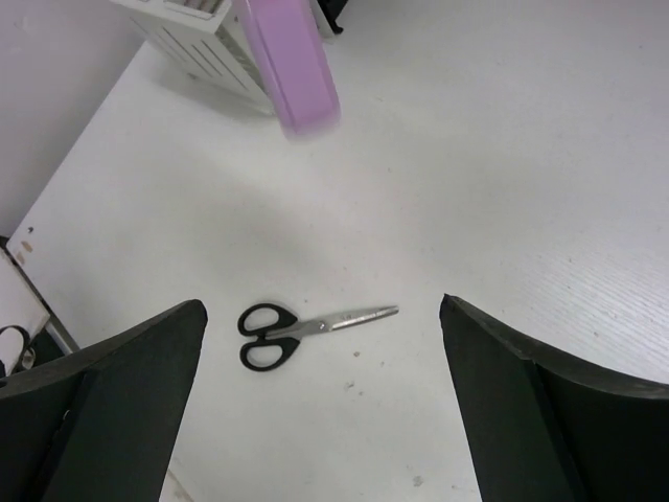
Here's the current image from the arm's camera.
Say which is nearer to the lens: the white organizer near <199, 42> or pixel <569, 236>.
pixel <569, 236>
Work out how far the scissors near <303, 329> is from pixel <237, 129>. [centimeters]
roughly 25.2 centimeters
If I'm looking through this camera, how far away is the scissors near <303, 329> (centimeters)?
roughly 38.1 centimeters
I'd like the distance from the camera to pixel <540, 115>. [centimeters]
roughly 35.0 centimeters
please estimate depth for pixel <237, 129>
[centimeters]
roughly 48.1 centimeters
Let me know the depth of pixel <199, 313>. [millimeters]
roughly 143 millimeters
